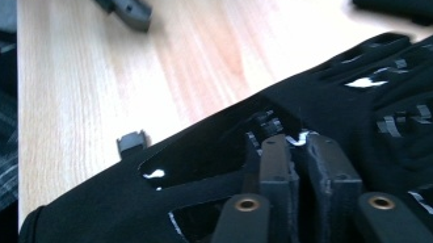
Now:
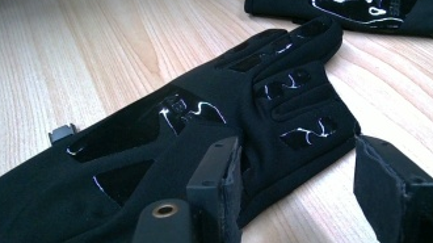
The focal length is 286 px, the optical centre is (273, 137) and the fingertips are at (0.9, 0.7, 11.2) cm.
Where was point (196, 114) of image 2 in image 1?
[296, 144]
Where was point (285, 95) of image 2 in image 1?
[416, 132]
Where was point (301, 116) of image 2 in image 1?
out of view
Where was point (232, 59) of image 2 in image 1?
[342, 71]
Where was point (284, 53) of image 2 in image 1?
[414, 71]
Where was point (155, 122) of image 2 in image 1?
[240, 145]
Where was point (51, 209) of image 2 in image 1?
out of view
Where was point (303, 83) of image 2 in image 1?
out of view
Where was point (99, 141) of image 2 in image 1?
[175, 162]
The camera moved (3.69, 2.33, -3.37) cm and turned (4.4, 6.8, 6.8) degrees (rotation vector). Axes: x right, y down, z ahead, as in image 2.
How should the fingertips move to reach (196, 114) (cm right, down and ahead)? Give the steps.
Match in image 1: (296, 144)
Lens distortion: small
Corrected for the turn = (296, 144) rotated by (-4.4, -6.8, -6.8) degrees = (264, 165)
Parallax in x = 264 − 196 = 68 px
Pixels from centre = 264 − 273 = -9 px
Depth = (focal length × move right − pixels from centre × move ahead) / parallax = (286 × 3.69 − (-9) × (-3.37)) / 68 = (1055.34 − 30.33) / 68 = 1025.01 / 68 = 15.1 cm
Right of the camera = (x − centre x) × depth / focal length = (196 − 273) × 15.1 / 286 = -4.1 cm
Down from the camera = (y − centre y) × depth / focal length = (114 − 137) × 15.1 / 286 = -1.2 cm
From the fingertips = (right, down, depth) − fingertips = (-4.1, -1.2, 15.1) − (0.9, 0.7, 11.2) = (-5.0, -1.9, 3.9) cm
Between the fingers? no
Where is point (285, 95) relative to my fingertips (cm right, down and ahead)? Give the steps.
Match in image 1: (416, 132)
Lens distortion: small
Corrected for the turn = (416, 132) rotated by (-4.4, -6.8, -6.8) degrees = (376, 140)
Parallax in x = 376 − 285 = 91 px
Pixels from centre = 376 − 273 = 103 px
Depth = (focal length × move right − pixels from centre × move ahead) / parallax = (286 × 3.69 − 103 × (-3.37)) / 91 = (1055.34 − (-347.11)) / 91 = 1402.45 / 91 = 15.4 cm
Right of the camera = (x − centre x) × depth / focal length = (285 − 273) × 15.4 / 286 = 0.6 cm
Down from the camera = (y − centre y) × depth / focal length = (95 − 137) × 15.4 / 286 = -2.3 cm
From the fingertips = (right, down, depth) − fingertips = (0.6, -2.3, 15.4) − (0.9, 0.7, 11.2) = (-0.3, -3.0, 4.2) cm
Between the fingers? no
